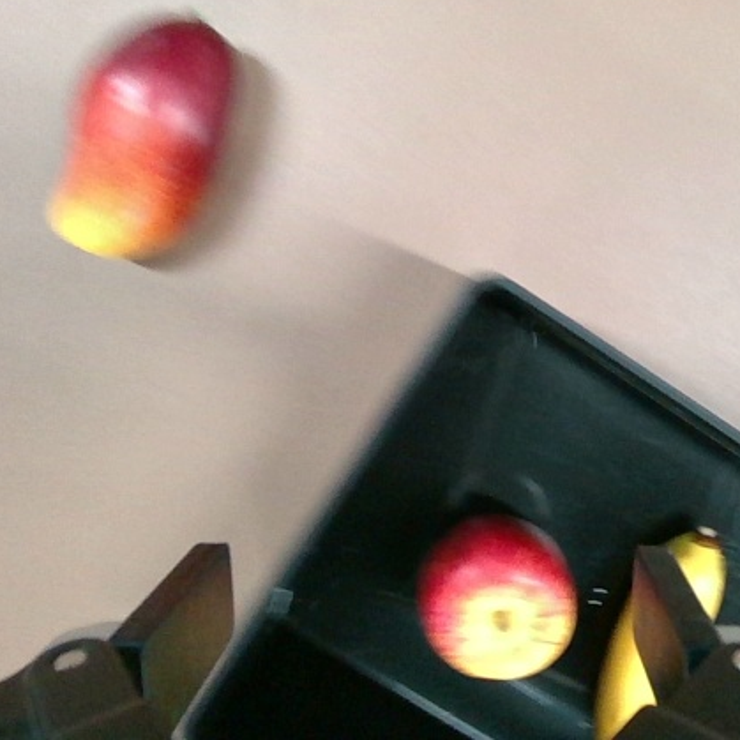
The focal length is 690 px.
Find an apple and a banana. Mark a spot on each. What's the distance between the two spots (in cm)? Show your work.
Apple: at (495, 581), depth: about 30.6 cm
Banana: at (624, 691), depth: about 33.0 cm
Offset in the image plane: about 8.9 cm
Depth offset = 33.0 - 30.6 = 2.4 cm
Total distance = sqrt(offset in the image plane^2 + depth offset^2) = sqrt(8.9^2 + 2.4^2) = 9.2 cm
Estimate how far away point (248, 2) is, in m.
0.342
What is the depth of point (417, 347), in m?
0.361
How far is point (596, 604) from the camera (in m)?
0.377
